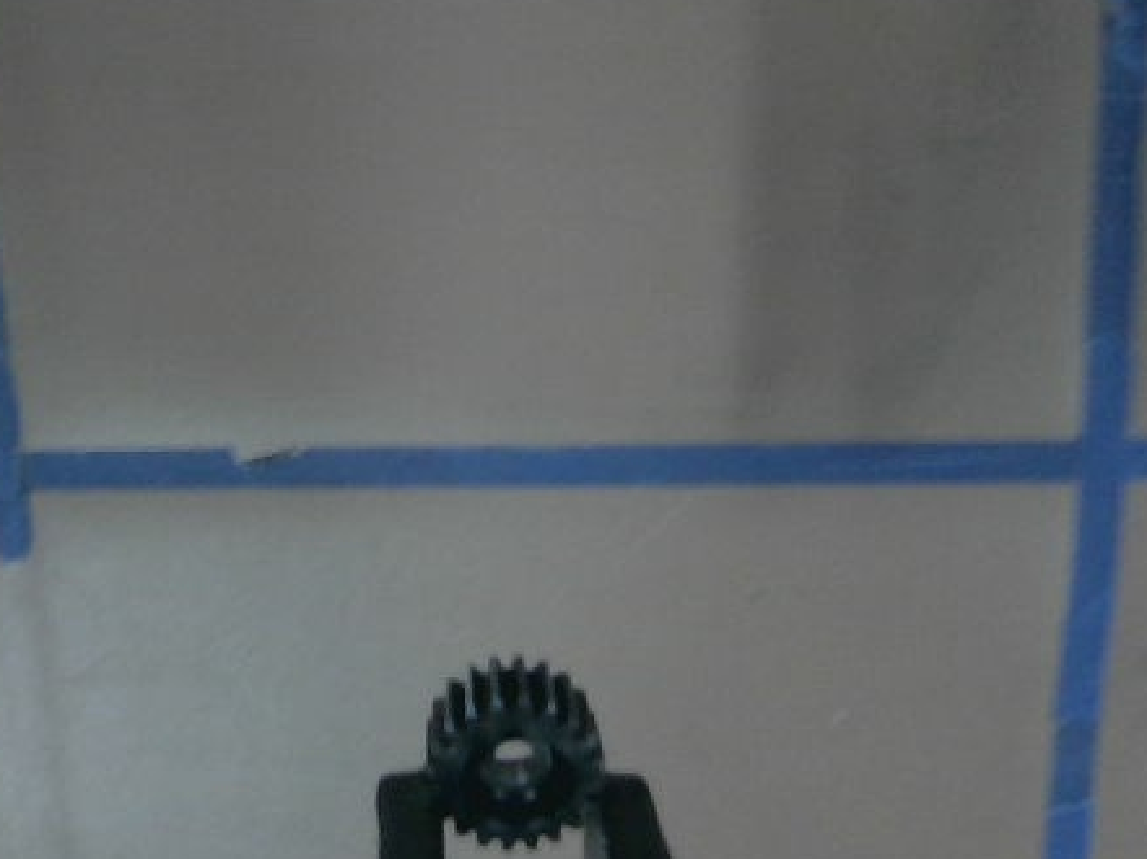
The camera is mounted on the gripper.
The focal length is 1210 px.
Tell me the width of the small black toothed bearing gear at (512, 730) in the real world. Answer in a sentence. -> The true width of the small black toothed bearing gear at (512, 730) is 23 mm.
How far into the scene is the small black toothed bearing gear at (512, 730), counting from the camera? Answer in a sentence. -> The camera sees the small black toothed bearing gear at (512, 730) at a depth of 164 mm.
